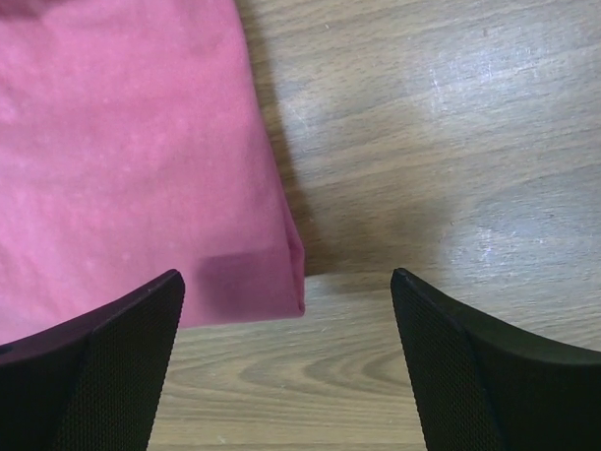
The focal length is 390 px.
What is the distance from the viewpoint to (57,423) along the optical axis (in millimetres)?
74

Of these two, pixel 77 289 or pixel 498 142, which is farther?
pixel 77 289

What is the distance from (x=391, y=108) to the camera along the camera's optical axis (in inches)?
6.15

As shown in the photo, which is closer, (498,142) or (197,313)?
(498,142)

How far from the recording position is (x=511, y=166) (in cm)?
15.2

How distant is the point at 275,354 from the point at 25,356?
0.449 feet

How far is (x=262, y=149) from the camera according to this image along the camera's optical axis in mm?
161

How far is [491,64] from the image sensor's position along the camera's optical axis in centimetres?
14.5

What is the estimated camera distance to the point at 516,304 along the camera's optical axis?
0.164 meters

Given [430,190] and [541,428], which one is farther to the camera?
[430,190]

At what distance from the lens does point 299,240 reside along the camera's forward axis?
0.172 m

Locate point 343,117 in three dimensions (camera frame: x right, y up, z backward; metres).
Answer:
(0.018, 0.045, -0.161)

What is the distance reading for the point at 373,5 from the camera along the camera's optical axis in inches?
5.86

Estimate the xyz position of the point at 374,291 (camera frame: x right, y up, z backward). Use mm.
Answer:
(34, -30, -176)

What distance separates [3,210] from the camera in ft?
0.607

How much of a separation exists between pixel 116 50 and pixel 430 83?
0.131 m

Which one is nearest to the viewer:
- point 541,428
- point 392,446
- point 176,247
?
point 541,428

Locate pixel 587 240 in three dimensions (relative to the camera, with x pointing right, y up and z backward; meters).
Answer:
(0.115, -0.006, -0.153)

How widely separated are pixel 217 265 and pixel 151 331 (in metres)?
0.057

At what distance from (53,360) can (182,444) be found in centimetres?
18.2

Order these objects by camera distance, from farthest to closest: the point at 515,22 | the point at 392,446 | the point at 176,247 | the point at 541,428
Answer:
the point at 392,446, the point at 176,247, the point at 515,22, the point at 541,428

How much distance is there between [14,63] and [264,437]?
22.1 centimetres

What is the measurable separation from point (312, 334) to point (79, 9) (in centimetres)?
17.6
